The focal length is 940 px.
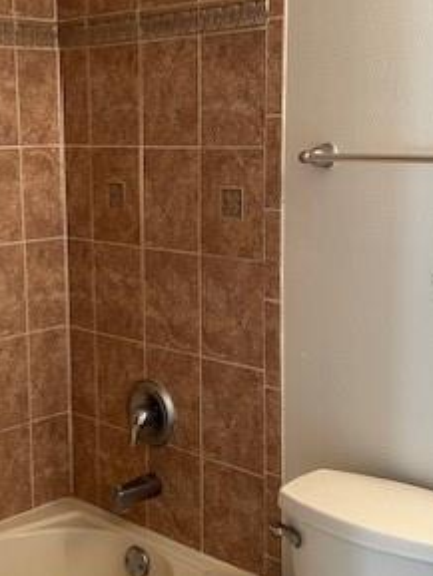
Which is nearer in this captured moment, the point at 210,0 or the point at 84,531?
the point at 210,0

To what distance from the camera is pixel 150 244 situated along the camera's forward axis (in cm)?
237

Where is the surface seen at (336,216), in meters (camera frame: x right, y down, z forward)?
(0.25, -0.15, 1.99)

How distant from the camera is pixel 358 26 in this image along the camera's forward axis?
1901 mm

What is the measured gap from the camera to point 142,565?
2.43m

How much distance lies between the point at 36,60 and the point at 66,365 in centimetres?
86

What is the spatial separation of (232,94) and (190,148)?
0.18 metres

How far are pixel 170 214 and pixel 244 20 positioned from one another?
0.50m

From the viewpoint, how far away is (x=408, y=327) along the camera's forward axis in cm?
191

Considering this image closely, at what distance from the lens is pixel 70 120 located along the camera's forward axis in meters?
2.56

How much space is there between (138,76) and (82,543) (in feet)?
4.11

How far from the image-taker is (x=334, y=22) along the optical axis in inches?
76.3

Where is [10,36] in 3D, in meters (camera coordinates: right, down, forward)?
(-0.54, -0.66, 2.44)

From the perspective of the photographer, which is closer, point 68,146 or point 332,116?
point 332,116

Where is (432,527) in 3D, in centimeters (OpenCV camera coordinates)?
(38, 43, 172)

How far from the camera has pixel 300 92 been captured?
79.1 inches

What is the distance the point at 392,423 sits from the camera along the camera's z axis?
1.97 m

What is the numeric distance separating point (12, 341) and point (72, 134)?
0.59 meters

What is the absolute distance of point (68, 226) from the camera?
2625 mm

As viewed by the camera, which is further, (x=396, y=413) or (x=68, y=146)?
(x=68, y=146)

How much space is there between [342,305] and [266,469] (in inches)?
17.9
